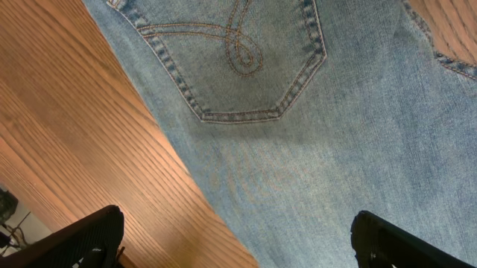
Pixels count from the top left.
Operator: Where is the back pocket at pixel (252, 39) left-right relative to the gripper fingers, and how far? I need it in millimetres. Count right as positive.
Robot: +11
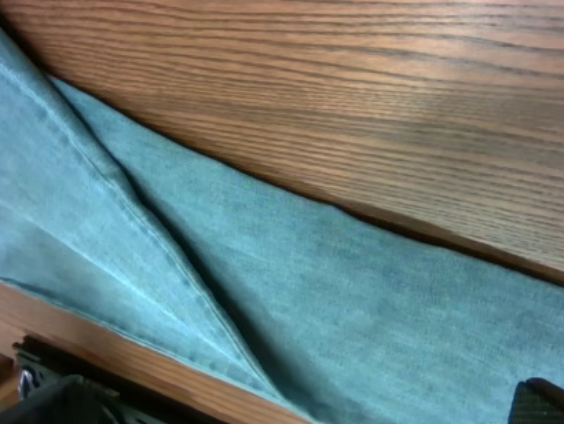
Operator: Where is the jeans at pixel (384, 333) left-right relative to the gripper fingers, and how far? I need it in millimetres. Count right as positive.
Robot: +52
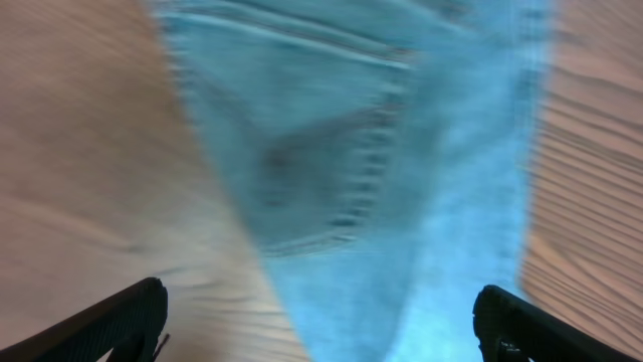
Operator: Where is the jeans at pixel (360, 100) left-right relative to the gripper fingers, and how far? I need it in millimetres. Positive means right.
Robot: +26
